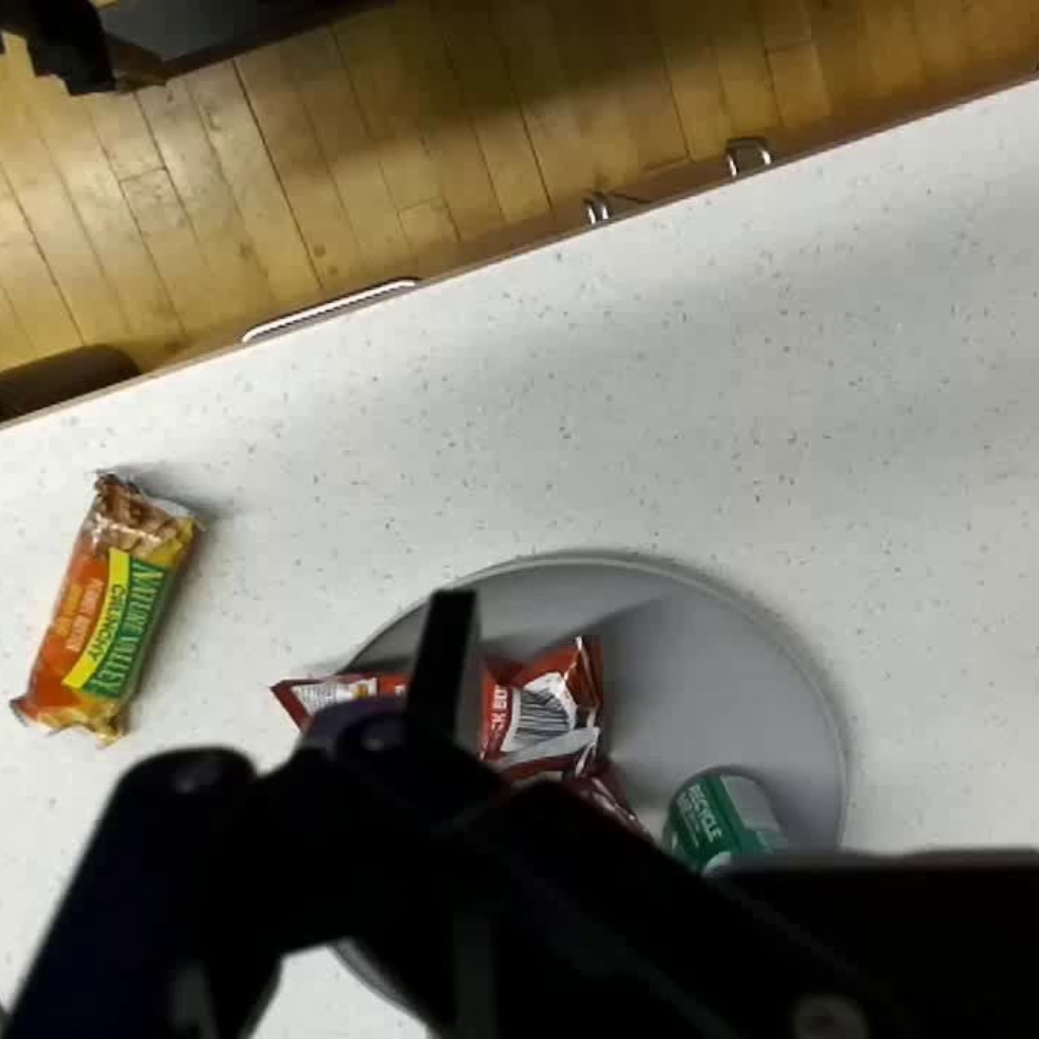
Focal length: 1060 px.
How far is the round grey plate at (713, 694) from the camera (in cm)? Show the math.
Actual size ≈ 9.3 cm
Edges: (607, 747), (753, 616)
Size in the image = √((753 − 607)² + (747 − 616)²) = 196 px
Depth = focal length × actual size ÷ size in the image = 1060 × 9.3 ÷ 196 = 50.3 cm
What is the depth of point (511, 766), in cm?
48.1
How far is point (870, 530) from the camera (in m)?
0.479
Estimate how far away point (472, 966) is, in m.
0.099
